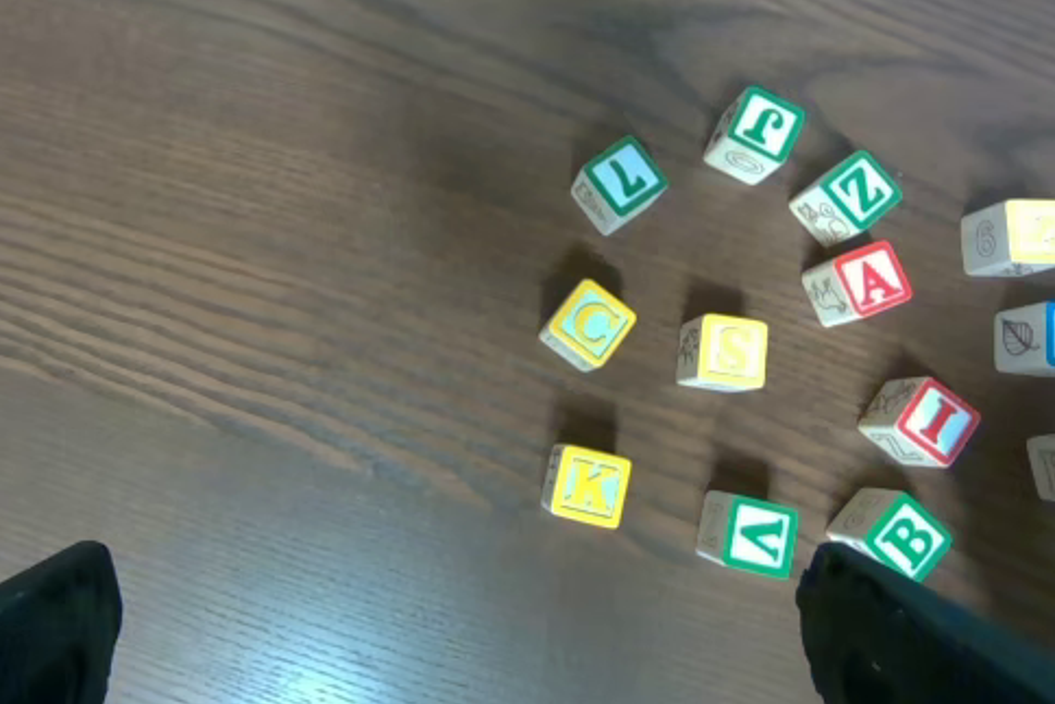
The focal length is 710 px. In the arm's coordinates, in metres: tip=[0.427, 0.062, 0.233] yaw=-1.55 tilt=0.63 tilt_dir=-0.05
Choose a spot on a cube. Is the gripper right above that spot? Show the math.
Cube: at (859, 286)
Where the gripper would land: (426, 493)
Error right in the image ≈ 0.196 m
Error up in the image ≈ 0.094 m
Image right, in the arm's axes = (cos(yaw), sin(yaw)) = (cos(-1.55), sin(-1.55)) = (0.021, -1.000)
Image up, in the arm's axes = (-sin(yaw), cos(yaw)) = (1.000, 0.021)
Move = error right * image right + error up * image up = 0.196 * (0.021, -1.000) + 0.094 * (1.000, 0.021) = (0.098, -0.194) m
Target = tip + move = (0.427, 0.062) + (0.098, -0.194) = (0.525, -0.132) m
Distance to move = sqrt(0.098^2 + (-0.194)^2) = 0.217 m
Lined up (within 0.02 m)? 0.217 >= 0.02, so no
